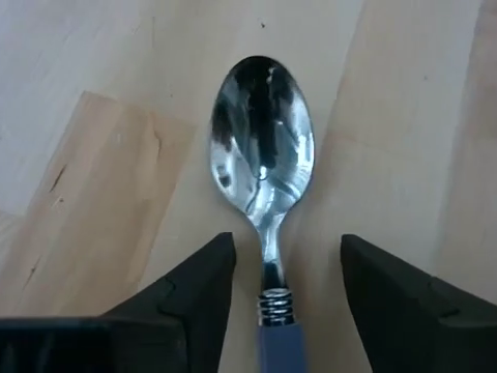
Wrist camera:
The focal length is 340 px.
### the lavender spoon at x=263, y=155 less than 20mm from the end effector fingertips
nope

